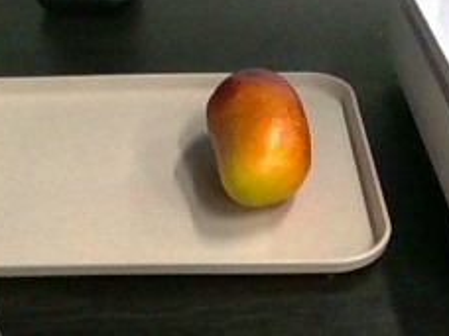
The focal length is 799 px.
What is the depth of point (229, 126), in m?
0.462
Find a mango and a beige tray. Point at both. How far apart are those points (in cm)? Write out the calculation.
Mango: pixel (257, 138), depth: about 44.8 cm
Beige tray: pixel (30, 179), depth: about 50.3 cm
Offset across the image: about 14.4 cm
Depth offset = 50.3 - 44.8 = 5.5 cm
Total distance = sqrt(offset across the image^2 + depth offset^2) = sqrt(14.4^2 + 5.5^2) = 15.4 cm
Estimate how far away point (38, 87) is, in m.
0.602
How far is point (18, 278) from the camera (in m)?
0.428
